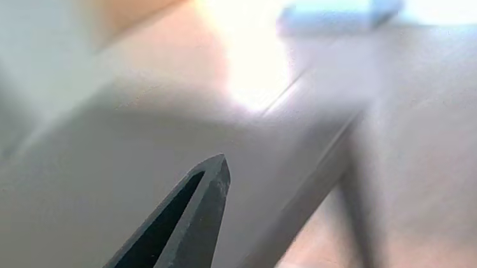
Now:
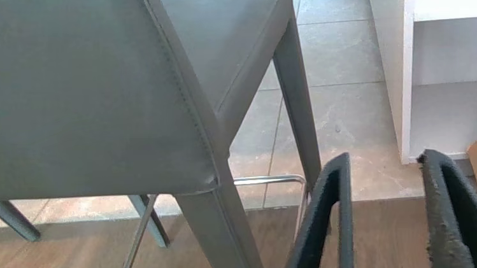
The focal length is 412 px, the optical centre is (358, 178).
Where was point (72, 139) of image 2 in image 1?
out of view
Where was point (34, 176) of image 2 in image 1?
out of view
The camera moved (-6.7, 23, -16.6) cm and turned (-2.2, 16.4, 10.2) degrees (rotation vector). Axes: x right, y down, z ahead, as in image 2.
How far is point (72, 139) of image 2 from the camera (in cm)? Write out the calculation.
Match in image 1: out of view, so can't triangulate
Depth by eye ≈ 27.1 cm
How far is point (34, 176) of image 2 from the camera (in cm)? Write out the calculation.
Match in image 1: out of view, so can't triangulate
Depth by eye ≈ 29.4 cm
